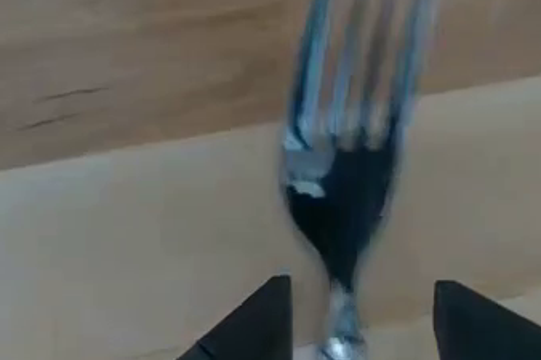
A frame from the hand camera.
vertical end effector jog to the white-handled fork at [343, 242] in wrist frame = 1.3 cm up
the white-handled fork at [343, 242] left-right offset from the gripper axis = 0.8 cm to the left
